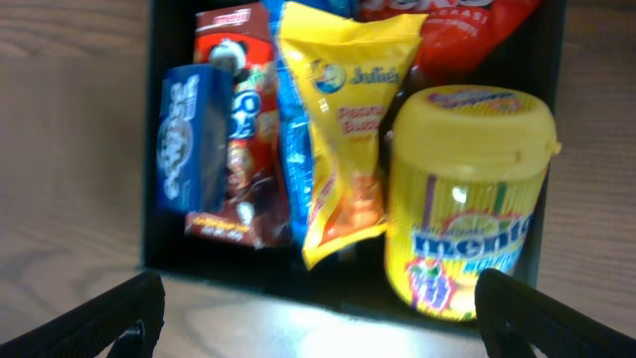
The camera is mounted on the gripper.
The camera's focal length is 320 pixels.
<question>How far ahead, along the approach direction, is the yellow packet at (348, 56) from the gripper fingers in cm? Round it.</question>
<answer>8 cm.</answer>
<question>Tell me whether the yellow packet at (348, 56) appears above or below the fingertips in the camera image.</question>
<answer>Above.</answer>
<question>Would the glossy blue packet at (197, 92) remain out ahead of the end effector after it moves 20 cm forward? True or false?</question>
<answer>False.</answer>
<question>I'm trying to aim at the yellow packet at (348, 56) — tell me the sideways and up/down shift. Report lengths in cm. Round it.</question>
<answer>Right by 1 cm, up by 6 cm.</answer>
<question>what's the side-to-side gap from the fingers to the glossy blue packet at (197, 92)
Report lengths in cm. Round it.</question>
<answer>Left by 6 cm.</answer>
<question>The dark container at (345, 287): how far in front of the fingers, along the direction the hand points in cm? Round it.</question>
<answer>6 cm.</answer>
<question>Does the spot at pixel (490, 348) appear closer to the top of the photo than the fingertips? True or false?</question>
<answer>False.</answer>
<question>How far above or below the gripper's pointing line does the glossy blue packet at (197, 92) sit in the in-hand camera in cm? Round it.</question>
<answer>Up by 4 cm.</answer>
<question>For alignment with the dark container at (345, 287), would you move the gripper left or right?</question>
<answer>Right.</answer>
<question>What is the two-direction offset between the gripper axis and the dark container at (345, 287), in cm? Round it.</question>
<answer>Right by 2 cm, down by 5 cm.</answer>
